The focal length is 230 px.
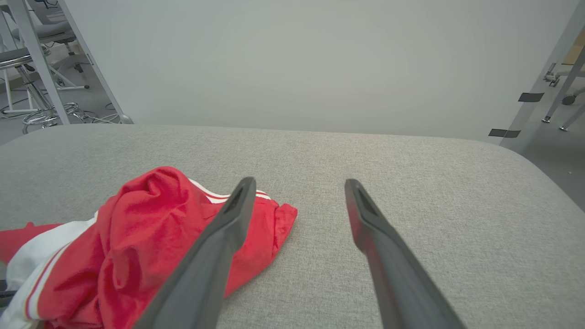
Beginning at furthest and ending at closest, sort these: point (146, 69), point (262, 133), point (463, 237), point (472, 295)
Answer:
point (146, 69) > point (262, 133) > point (463, 237) > point (472, 295)

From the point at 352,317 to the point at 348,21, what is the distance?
50.9 cm

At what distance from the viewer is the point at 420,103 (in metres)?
0.53

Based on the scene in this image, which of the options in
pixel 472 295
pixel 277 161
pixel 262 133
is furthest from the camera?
pixel 262 133

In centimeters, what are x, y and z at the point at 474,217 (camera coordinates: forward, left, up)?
(24.7, -20.6, -6.1)

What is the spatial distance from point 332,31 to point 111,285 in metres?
0.54

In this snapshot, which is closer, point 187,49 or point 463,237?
point 463,237

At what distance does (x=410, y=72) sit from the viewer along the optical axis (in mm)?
491

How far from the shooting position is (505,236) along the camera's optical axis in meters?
0.23

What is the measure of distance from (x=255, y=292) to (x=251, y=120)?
55.1 cm

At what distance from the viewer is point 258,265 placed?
7.60 inches

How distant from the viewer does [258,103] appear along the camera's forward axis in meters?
0.63

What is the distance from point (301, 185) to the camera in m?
0.29

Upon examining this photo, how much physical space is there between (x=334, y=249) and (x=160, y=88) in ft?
2.36

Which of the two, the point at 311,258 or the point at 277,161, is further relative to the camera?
the point at 277,161

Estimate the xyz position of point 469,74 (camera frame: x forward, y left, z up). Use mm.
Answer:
(464, -377, 191)

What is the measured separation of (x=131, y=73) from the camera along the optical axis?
67.6 centimetres

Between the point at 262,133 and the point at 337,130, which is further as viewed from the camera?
the point at 337,130

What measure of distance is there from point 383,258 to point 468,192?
0.938ft

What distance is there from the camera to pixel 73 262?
0.15 meters

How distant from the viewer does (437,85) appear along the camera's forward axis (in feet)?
1.62

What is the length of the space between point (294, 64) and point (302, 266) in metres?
0.47

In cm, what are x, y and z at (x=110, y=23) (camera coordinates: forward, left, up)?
(58.3, 49.4, 38.2)
